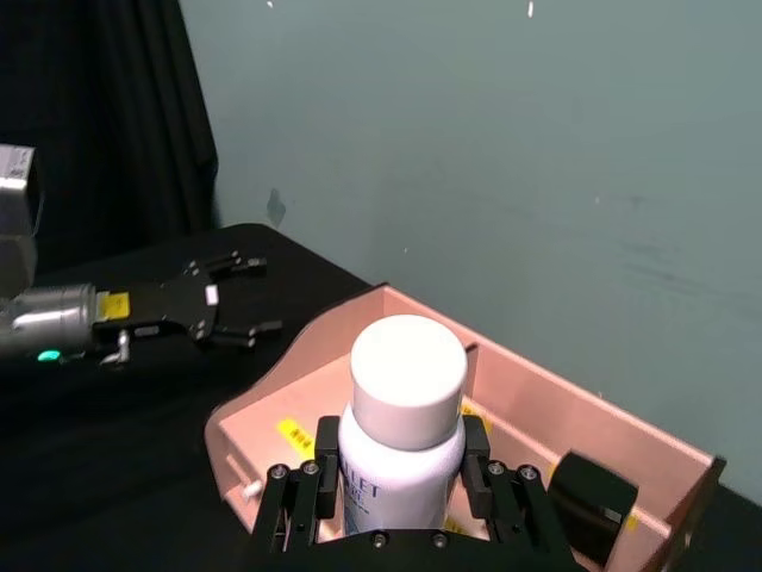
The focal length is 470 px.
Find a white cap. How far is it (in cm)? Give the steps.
Location: (408, 366)
Endpoints: (408, 315), (408, 449)
Apparent size = 449 - 315 = 134 px
Physical size ~ 3.9 cm
Depth = focal length * physical size / apparent size = 470 * 3.9 / 134 = 13.7 cm
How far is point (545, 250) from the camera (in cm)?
47.8
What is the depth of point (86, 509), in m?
0.379
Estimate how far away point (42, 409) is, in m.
0.479
